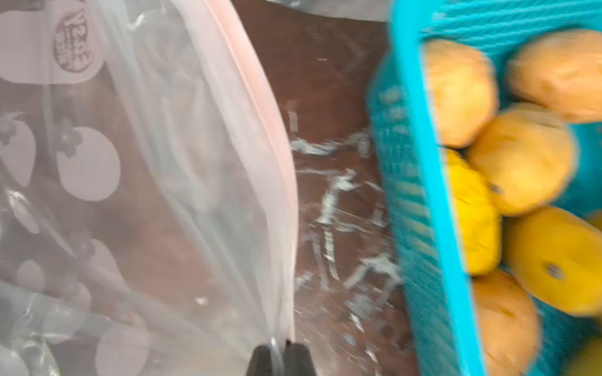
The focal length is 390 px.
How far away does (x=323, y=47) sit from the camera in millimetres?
274

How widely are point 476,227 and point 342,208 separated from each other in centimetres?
8.6

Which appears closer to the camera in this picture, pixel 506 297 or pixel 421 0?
pixel 421 0

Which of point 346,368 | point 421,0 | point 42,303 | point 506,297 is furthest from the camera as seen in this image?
point 346,368

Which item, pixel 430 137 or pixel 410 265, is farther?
pixel 410 265

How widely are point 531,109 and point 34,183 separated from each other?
1.047 feet

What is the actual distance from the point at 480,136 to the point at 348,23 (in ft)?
0.39

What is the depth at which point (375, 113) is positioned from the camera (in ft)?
0.87

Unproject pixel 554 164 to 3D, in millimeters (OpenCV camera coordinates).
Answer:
(162, -16, 256)

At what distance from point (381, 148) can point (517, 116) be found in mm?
91

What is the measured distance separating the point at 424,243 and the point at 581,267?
10.0 cm

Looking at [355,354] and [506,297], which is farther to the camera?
[355,354]

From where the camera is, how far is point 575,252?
9.87 inches

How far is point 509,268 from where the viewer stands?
11.32 inches

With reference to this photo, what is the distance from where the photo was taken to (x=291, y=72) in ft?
0.88

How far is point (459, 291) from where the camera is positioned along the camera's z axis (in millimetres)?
187

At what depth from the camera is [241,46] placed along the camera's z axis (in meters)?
0.08

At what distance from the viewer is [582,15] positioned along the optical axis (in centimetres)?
28.0

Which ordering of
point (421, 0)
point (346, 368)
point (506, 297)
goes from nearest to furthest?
point (421, 0), point (506, 297), point (346, 368)

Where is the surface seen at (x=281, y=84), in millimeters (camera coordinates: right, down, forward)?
(-14, -69, 265)

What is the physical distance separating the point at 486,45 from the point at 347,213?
154 mm

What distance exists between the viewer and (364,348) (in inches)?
11.30

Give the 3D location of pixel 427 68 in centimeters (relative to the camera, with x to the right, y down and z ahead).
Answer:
(7.3, -6.6, 22.4)
